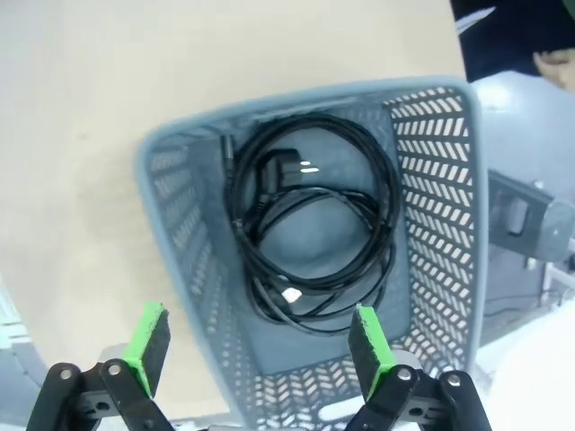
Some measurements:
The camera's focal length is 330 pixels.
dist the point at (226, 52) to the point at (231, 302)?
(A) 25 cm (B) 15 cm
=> A
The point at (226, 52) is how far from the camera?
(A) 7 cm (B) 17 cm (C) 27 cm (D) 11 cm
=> C
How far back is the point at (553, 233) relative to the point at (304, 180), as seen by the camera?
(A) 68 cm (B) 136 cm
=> A
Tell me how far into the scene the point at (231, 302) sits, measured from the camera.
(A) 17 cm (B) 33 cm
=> B
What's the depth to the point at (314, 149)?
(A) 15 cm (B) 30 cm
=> B
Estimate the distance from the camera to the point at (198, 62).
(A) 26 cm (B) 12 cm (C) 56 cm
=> A
